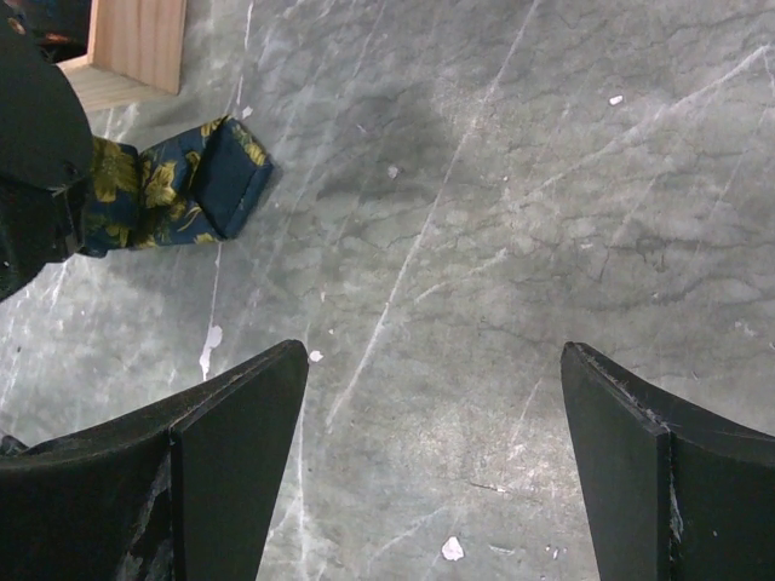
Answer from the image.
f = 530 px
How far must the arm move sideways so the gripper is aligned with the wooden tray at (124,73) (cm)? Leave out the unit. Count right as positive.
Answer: -18.1
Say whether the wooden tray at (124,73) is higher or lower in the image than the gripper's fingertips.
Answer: higher
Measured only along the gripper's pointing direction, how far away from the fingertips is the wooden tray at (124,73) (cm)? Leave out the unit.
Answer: 20.0
